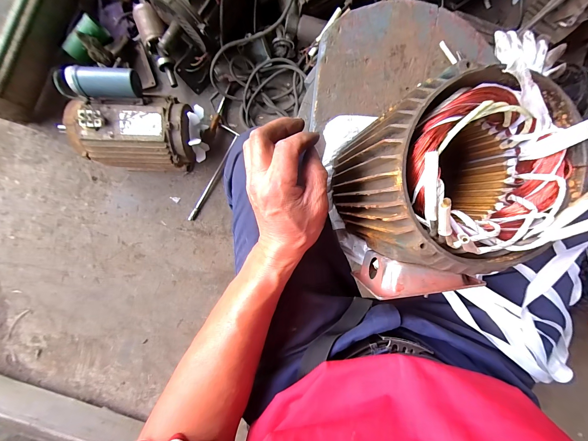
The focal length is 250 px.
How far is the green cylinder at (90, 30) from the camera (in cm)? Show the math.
Opposite edges: (98, 23), (71, 57)
Physical size: about 10.5 cm
Size in the image = sqrt((98 - 71)^2 + (57 - 23)^2) = 43 px
Depth = focal length * physical size / size in the image = 250 * 10.5 / 43 = 61.0 cm
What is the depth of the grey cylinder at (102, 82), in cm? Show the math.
Opposite edges: (52, 80), (141, 83)
Physical size: about 17.6 cm
Size in the image = sqrt((141 - 52)^2 + (83 - 80)^2) = 89 px
Depth = focal length * physical size / size in the image = 250 * 17.6 / 89 = 49.4 cm
